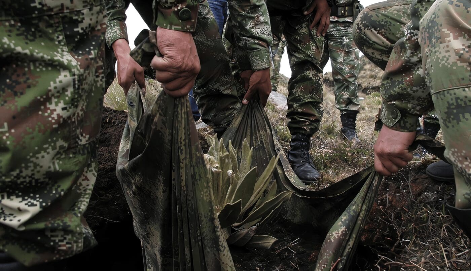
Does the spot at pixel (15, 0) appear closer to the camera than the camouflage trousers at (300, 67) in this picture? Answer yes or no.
Yes
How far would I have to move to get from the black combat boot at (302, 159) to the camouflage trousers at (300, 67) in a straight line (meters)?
0.513 meters
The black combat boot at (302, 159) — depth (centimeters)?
313.0 centimeters
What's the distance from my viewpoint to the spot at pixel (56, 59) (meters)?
1.676 meters
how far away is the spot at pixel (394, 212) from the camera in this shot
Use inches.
97.2 inches
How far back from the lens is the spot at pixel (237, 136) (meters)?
2.756 meters
